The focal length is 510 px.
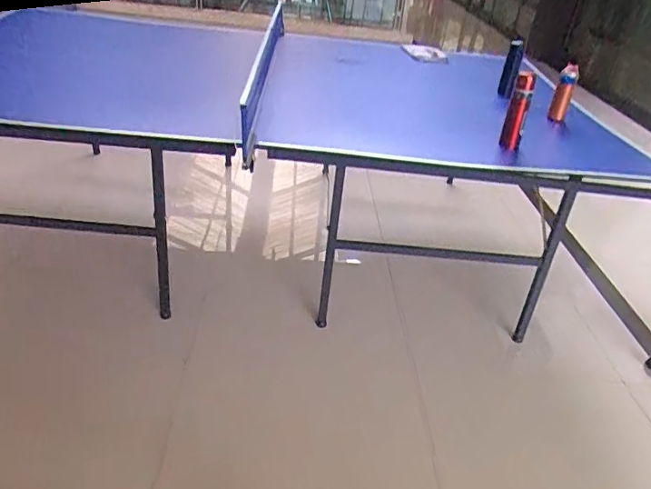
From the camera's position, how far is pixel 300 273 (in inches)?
77.81

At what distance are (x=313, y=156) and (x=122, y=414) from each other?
1192mm

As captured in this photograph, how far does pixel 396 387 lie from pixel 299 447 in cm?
40.4

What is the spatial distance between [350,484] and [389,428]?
22.5 centimetres

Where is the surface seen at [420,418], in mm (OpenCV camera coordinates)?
(316, 577, 1690)

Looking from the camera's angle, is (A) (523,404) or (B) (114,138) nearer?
(B) (114,138)

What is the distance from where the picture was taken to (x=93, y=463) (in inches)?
68.81

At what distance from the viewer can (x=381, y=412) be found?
1711mm

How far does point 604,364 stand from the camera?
1.641m

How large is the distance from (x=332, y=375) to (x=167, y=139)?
988 millimetres

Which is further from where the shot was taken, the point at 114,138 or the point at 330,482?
the point at 330,482

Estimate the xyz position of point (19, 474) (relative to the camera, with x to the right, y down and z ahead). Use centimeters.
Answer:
(-113.2, 84.8, 188.7)

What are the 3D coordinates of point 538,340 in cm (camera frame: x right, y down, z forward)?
(72.3, 32.5, 172.8)

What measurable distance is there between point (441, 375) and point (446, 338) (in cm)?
12.4

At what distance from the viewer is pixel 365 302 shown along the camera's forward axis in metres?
1.753

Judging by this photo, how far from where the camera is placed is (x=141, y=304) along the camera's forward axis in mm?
1685

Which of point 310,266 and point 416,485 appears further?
point 310,266

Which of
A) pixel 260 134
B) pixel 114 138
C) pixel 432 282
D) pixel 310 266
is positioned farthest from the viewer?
pixel 310 266

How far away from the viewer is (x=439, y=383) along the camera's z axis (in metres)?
1.697

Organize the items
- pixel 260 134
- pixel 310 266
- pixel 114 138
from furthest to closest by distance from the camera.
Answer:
pixel 310 266 > pixel 260 134 > pixel 114 138

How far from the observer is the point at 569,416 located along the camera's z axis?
1577mm

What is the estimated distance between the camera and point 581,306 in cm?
173.9

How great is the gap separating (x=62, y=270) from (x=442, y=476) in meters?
1.364
